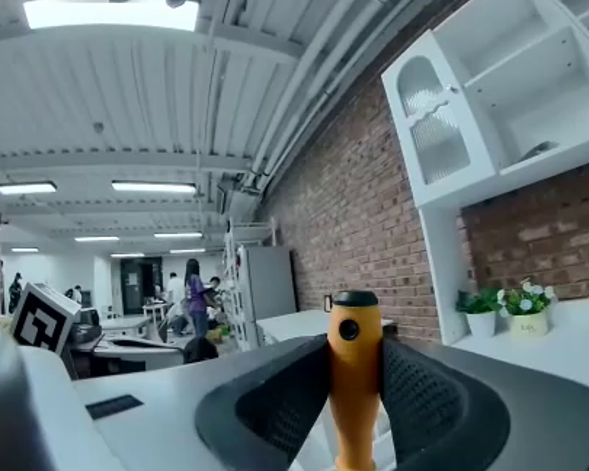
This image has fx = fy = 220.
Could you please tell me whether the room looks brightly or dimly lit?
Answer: Brightly lit.
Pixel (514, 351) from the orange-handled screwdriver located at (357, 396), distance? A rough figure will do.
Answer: 0.66m
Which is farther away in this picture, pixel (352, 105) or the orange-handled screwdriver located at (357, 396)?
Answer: pixel (352, 105)
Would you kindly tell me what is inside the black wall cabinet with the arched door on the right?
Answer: The cabinet is actually white.
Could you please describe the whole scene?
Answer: A gripper holds an orange object with a black end in a large indoor workspace. On the right, a white cabinet hangs on a brick wall above two potted plants. People, tables and a tall grey cabinet can be seen in the background under a white ceiling with long lights.
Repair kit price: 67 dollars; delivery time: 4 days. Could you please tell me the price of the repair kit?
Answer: The repair kit costs 67 dollars.
